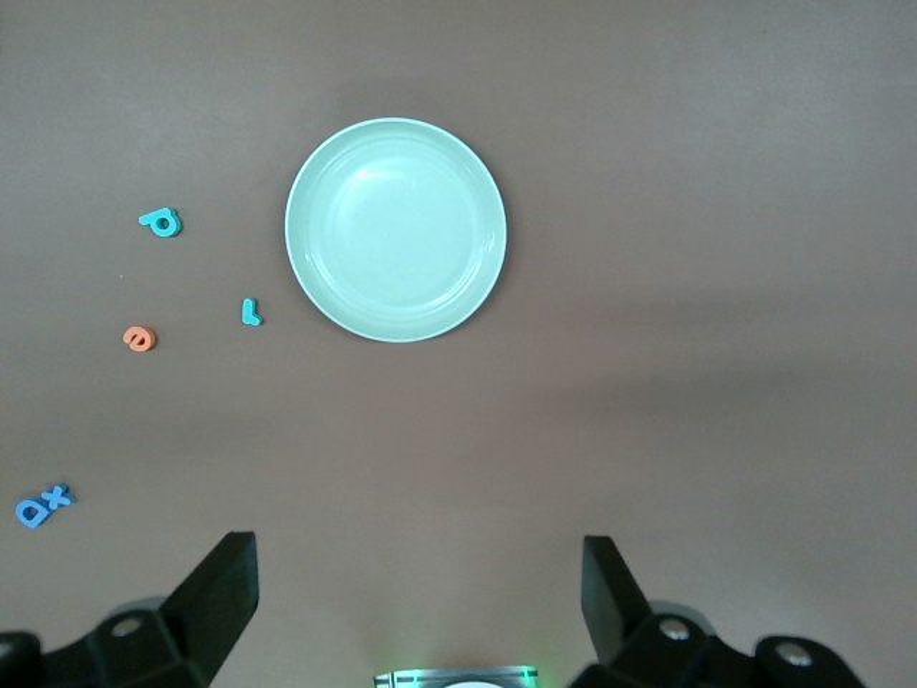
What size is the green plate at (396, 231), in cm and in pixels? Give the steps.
Actual size: about 20.0 cm
Opposite edges: (396, 118), (396, 341)
Size in the image = 341 - 118 = 223 px
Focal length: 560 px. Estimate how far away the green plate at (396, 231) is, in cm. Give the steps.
Depth = focal length * actual size / size in the image = 560 * 20.0 / 223 = 50.2 cm
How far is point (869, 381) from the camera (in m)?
0.57
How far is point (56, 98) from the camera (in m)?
0.49
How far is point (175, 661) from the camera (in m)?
0.10
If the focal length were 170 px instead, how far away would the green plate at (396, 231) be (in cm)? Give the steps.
Depth = focal length * actual size / size in the image = 170 * 20.0 / 223 = 15.2 cm
